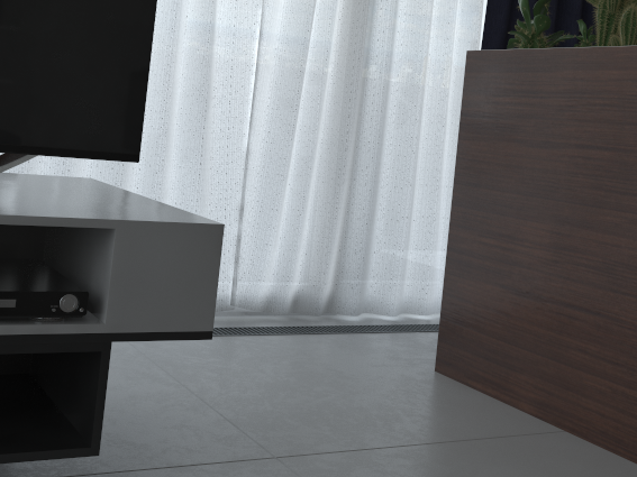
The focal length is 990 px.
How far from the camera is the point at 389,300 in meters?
3.77

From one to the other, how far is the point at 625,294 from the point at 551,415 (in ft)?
1.34

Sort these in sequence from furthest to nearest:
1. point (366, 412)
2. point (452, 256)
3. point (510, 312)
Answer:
point (452, 256)
point (510, 312)
point (366, 412)

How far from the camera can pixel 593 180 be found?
2439 millimetres

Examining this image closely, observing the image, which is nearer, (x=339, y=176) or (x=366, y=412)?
(x=366, y=412)

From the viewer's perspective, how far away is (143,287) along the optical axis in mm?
1714

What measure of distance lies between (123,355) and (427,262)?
137cm

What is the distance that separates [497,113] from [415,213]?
1077mm

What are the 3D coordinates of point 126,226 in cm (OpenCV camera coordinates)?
(-32, -2, 168)

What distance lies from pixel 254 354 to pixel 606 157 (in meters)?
1.22

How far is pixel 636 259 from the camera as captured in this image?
2313 millimetres

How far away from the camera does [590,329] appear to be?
2.45 meters

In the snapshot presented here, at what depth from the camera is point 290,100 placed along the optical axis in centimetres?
344

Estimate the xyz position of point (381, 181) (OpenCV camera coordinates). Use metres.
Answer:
(0.24, -0.21, 3.74)

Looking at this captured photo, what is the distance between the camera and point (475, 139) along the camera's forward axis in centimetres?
287

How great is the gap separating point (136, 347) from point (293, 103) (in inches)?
39.3

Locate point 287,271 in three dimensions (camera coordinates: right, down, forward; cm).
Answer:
(-11, 11, 356)

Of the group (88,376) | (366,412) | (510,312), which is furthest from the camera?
(510,312)

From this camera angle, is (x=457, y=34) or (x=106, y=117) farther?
(x=457, y=34)

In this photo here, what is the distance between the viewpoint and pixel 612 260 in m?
2.38

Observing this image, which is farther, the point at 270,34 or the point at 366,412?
the point at 270,34

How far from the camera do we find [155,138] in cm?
327

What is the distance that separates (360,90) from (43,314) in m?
2.12
